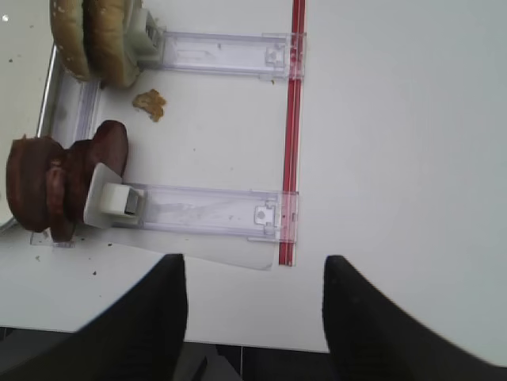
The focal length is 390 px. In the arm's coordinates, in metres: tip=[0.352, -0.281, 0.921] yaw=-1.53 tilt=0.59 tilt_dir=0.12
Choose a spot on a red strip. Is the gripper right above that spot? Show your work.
Red strip: pixel (286, 253)
Going straight down, the gripper lands at: (265, 271)
Error right in the image ≈ 0.016 m
Error up in the image ≈ 0.012 m
Image right, in the arm's axes = (cos(yaw), sin(yaw)) = (cos(-1.53), sin(-1.53)) = (0.041, -0.999)
Image up, in the arm's axes = (-sin(yaw), cos(yaw)) = (0.999, 0.041)
Move = error right × image right + error up × image up = 0.016 × (0.041, -0.999) + 0.012 × (0.999, 0.041) = (0.013, -0.015) m
Target = tip + move = (0.352, -0.281) + (0.013, -0.015) = (0.365, -0.296) m
Distance to move = √(0.013² + (-0.015)²) = 0.01985 m
Lined up (within 0.02 m)? 0.01985 < 0.02, so yes
